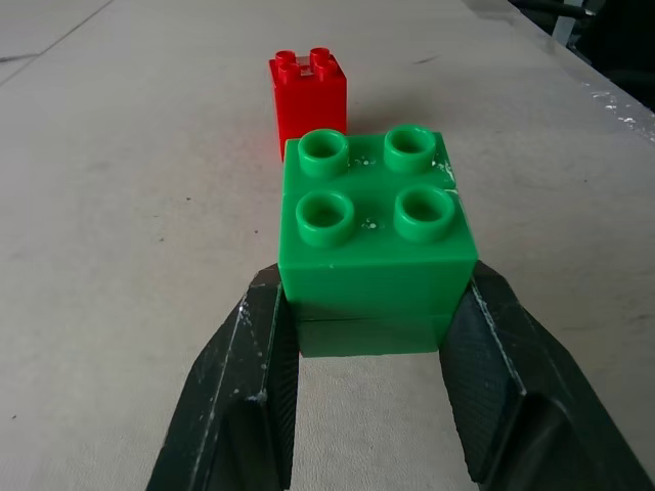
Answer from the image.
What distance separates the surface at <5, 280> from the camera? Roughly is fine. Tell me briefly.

Seen from the camera, the surface at <5, 280> lies at a depth of 14 cm.

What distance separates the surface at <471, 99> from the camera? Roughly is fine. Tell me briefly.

Seen from the camera, the surface at <471, 99> lies at a depth of 23 cm.

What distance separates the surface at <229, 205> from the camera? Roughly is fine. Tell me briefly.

Seen from the camera, the surface at <229, 205> lies at a depth of 17 cm.

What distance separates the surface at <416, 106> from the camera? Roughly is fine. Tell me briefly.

Seen from the camera, the surface at <416, 106> lies at a depth of 22 cm.

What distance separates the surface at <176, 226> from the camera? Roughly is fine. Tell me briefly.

Seen from the camera, the surface at <176, 226> lies at a depth of 16 cm.

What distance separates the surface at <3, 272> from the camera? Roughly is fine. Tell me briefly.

Seen from the camera, the surface at <3, 272> lies at a depth of 15 cm.

